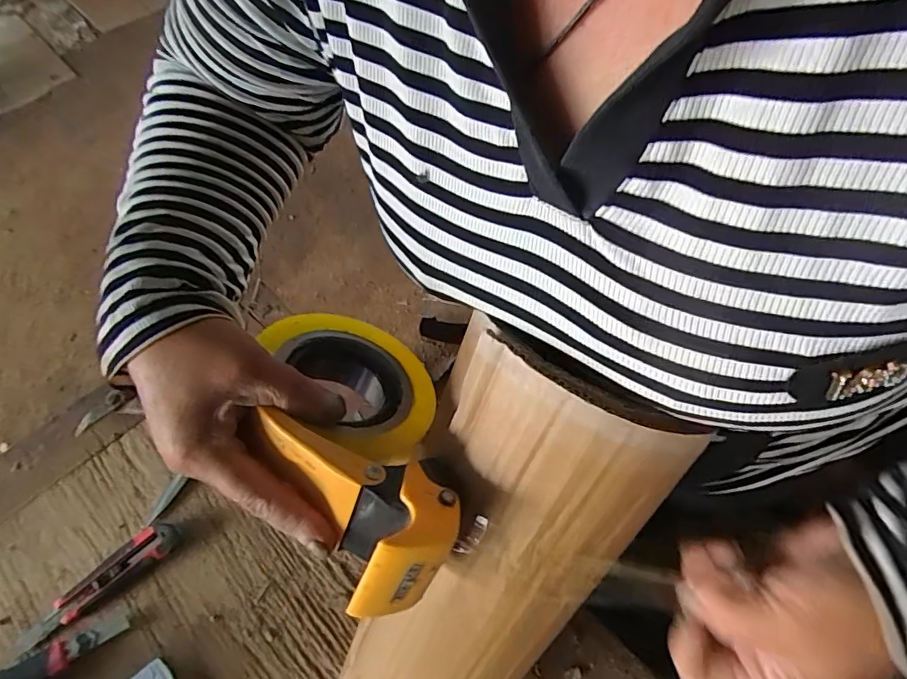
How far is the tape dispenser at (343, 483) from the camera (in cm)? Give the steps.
Edge pixels: (317, 313), (385, 615)
Real size across the view ≈ 17.9 cm
Apparent size = √((385 - 317)² + (615 - 313)²) = 310 px
Focal length ≈ 500 px
Depth = focal length · real size / apparent size = 500 · 17.9 / 310 = 28.9 cm
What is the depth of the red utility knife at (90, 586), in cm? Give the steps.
Edge pixels: (15, 647), (179, 528)
Real size across the view ≈ 22.0 cm
Apparent size = √((179 - 15)² + (647 - 528)²) = 203 px
Depth = focal length · real size / apparent size = 500 · 22.0 / 203 = 54.2 cm
